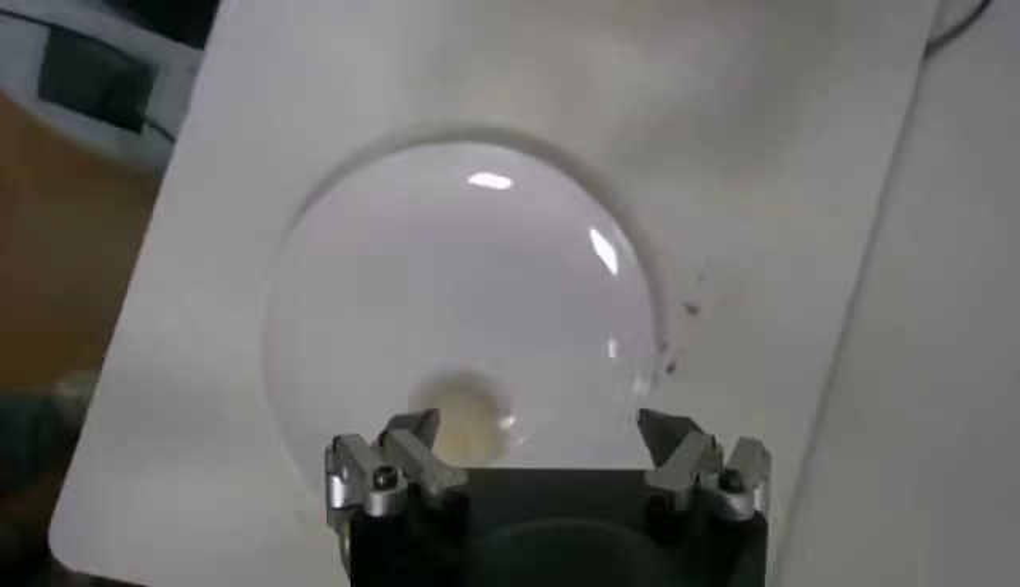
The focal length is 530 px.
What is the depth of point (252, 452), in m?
0.419
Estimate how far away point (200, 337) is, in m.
0.406
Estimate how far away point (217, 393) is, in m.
0.409
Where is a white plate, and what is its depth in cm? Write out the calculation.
Position in the image: (458, 278)
Opposite edges: (267, 321), (649, 298)
Apparent span = sqrt((649 - 267)^2 + (321 - 298)^2) = 383 px
Actual span: about 29.8 cm
Distance from the camera = focal length * actual span / apparent span = 530 * 29.8 / 383 = 41.2 cm
